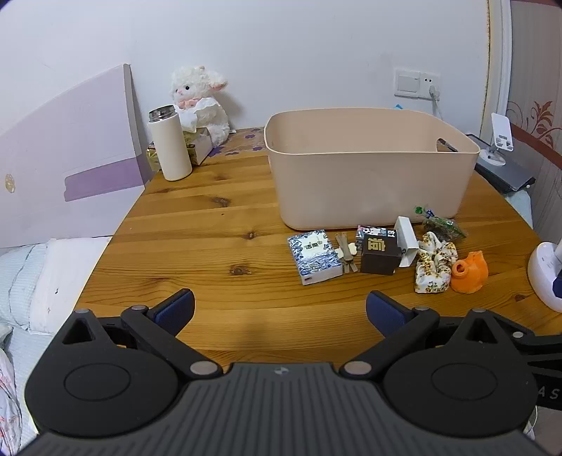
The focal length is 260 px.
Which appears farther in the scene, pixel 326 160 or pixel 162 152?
pixel 162 152

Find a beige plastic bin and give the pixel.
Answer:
[368,168]

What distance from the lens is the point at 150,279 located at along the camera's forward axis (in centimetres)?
31.5

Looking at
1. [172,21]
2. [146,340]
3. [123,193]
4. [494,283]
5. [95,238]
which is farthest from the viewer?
[95,238]

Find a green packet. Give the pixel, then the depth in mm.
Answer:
(442, 225), 288 mm

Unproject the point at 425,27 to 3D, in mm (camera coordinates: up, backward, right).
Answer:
(626, -541, 440)

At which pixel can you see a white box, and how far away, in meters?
(407, 237), 0.294 meters

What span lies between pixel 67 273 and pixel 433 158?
1.053 m

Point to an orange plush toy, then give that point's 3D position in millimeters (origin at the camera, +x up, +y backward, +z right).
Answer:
(470,272), at (-50, -245, 217)

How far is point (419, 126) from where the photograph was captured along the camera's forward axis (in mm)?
425

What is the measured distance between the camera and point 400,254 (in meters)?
0.272

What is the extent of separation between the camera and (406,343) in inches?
2.75

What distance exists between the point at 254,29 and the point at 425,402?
0.799 meters

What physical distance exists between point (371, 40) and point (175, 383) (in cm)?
84.7

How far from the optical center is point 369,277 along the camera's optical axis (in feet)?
0.961

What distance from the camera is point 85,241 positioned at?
2.671 feet

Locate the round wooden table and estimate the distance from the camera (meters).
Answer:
[210,225], 0.397 meters

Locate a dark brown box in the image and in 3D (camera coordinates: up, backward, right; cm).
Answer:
(380, 254), at (-2.8, -27.6, 10.8)

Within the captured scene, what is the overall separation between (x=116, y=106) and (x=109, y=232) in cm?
45.9

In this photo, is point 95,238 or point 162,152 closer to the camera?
point 162,152

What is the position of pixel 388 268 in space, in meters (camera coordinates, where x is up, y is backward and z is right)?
(-0.045, -0.285, 0.122)

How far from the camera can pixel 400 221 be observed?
316 millimetres

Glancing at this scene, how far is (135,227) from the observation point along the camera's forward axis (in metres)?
0.413
